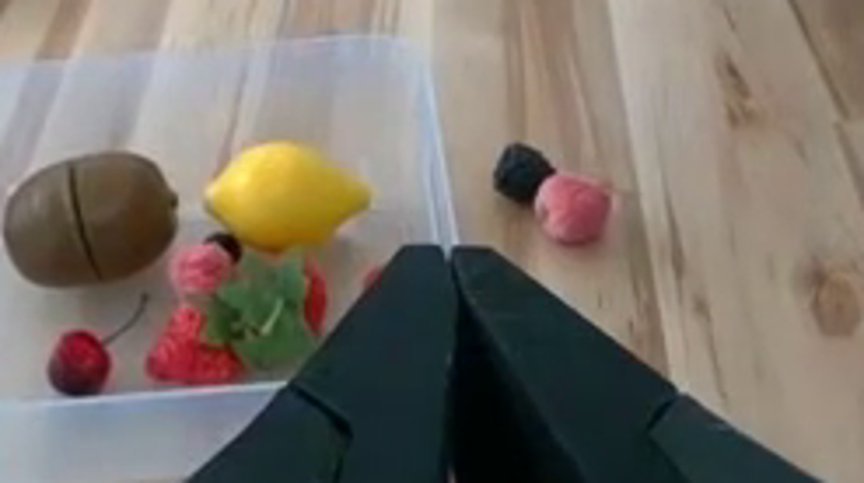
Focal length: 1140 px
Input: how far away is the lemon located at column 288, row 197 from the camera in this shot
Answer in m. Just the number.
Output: 0.427
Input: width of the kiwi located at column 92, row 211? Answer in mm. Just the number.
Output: 65
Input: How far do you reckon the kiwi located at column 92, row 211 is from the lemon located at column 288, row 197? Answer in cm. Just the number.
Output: 7.4
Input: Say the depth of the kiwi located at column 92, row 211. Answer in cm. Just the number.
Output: 42.6
